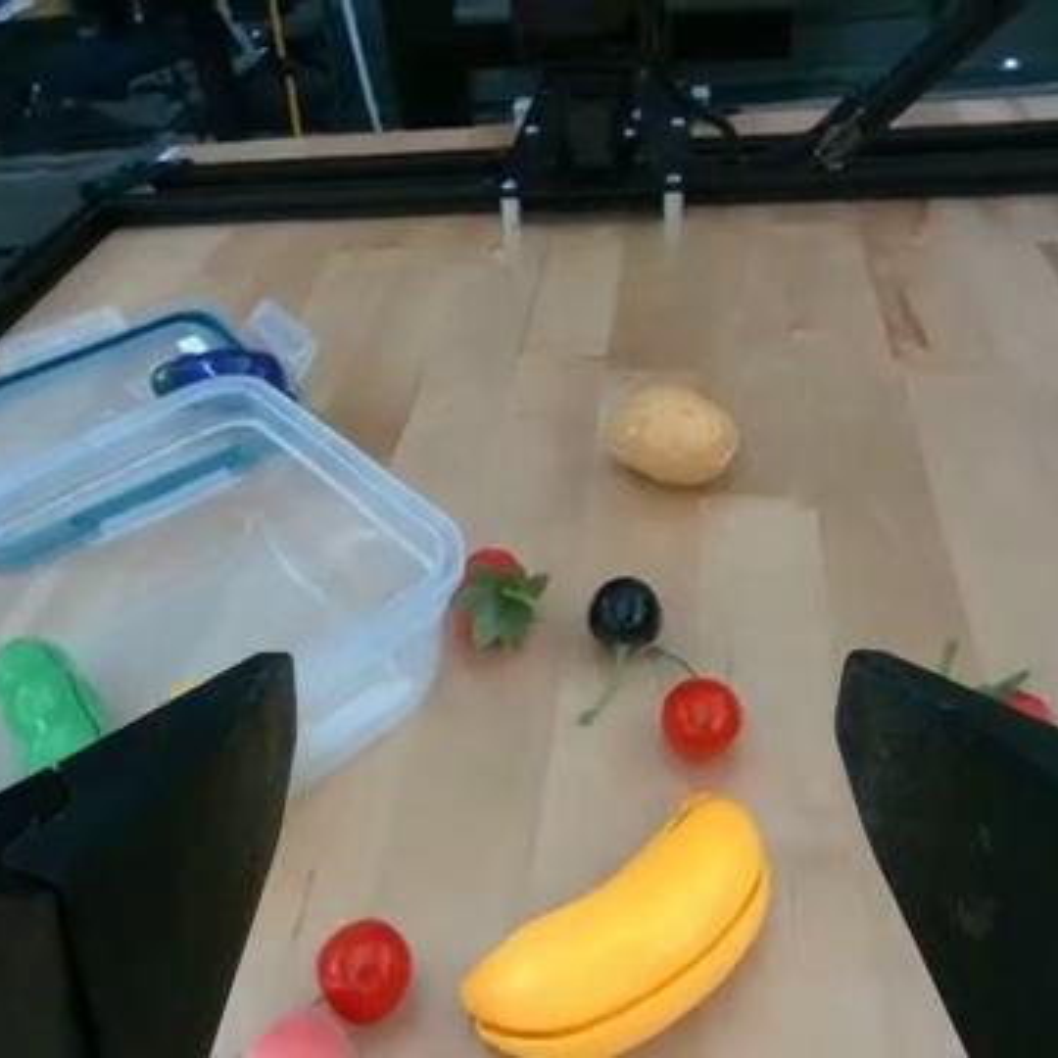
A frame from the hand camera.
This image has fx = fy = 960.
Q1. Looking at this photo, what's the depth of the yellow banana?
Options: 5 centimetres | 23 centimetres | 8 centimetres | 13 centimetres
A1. 23 centimetres

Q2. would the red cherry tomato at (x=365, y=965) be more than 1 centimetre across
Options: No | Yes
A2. Yes

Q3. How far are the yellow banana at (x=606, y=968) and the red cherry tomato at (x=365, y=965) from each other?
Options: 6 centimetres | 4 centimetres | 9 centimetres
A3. 6 centimetres

